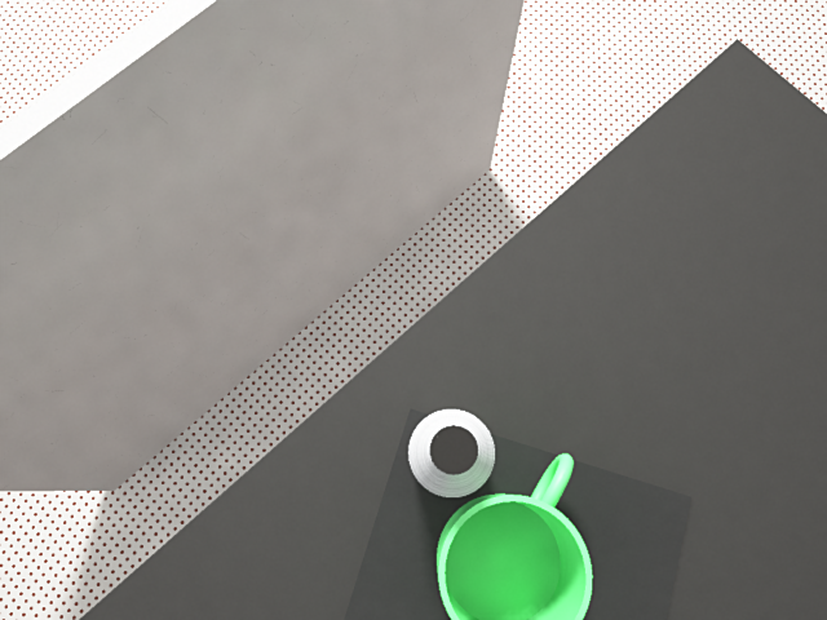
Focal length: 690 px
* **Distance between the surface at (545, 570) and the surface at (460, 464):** 15.6 centimeters
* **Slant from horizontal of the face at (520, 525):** 0°
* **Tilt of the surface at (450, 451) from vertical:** 90°
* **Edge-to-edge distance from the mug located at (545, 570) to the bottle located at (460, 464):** 0.8 centimeters
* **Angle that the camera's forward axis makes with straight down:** 15°
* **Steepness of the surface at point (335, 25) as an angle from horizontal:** 90°
